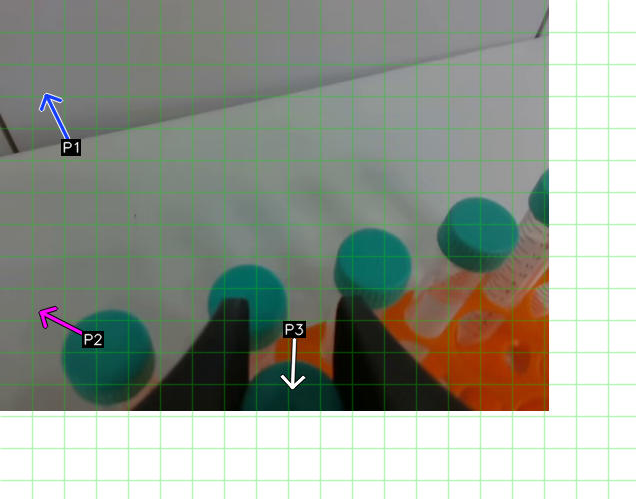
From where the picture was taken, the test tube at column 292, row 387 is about 100 mm away.
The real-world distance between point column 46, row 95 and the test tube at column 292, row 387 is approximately 264 mm.
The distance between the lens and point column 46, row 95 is 303 mm.
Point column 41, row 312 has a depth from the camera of 247 mm.
